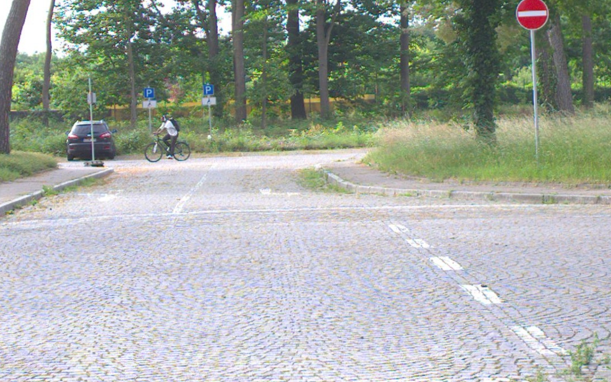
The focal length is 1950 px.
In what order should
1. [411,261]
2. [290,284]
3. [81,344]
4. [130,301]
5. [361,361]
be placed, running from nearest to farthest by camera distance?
[361,361], [81,344], [130,301], [290,284], [411,261]

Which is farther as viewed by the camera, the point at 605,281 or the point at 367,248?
the point at 367,248

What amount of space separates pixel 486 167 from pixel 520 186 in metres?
2.47

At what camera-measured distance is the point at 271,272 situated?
18.0 meters

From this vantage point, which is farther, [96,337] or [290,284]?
[290,284]

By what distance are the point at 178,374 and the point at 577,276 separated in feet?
21.3

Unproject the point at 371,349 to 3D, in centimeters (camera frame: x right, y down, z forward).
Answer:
(41, 98, 1219)

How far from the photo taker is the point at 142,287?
16674mm

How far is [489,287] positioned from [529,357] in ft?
14.4

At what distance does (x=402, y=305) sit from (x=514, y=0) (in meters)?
26.6

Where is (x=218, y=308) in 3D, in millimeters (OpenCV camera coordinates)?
(-659, 888, 14867)

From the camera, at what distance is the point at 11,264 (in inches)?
776

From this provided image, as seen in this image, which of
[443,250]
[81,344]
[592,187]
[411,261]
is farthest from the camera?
[592,187]

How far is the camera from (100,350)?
12.4 m

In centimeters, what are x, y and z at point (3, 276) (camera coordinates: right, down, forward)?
(-285, 80, 1839)

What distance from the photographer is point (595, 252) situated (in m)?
19.3

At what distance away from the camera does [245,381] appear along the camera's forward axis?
10.9 m

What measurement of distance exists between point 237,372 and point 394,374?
915 mm

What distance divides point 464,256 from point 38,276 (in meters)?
4.24

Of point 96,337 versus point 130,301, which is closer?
point 96,337

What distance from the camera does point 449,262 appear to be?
18.7 meters

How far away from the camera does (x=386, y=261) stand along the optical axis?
18881mm

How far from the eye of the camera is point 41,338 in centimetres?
1317
